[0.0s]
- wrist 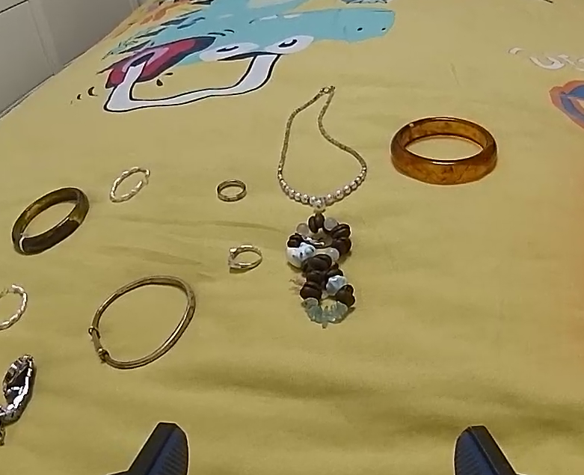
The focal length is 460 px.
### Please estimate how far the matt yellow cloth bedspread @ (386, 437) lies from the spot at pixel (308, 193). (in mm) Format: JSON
{"estimate_mm": 178}

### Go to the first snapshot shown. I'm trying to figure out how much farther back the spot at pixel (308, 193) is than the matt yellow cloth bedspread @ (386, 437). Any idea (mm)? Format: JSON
{"estimate_mm": 139}

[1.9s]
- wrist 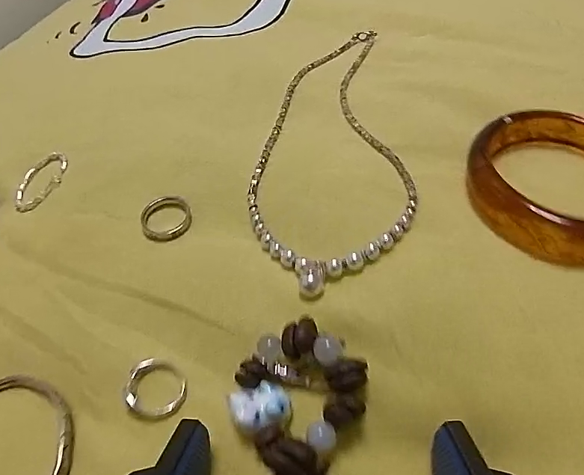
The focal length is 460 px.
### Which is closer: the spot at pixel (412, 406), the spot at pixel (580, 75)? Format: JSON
{"estimate": "spot at pixel (412, 406)"}

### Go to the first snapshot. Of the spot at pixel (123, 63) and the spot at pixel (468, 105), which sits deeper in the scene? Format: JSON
{"estimate": "spot at pixel (123, 63)"}

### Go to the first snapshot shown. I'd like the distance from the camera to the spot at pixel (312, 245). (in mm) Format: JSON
{"estimate_mm": 264}

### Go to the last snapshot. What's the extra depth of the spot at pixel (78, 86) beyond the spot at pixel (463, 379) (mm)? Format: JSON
{"estimate_mm": 204}

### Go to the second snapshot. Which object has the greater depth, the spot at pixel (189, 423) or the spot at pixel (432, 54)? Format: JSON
{"estimate": "spot at pixel (432, 54)"}

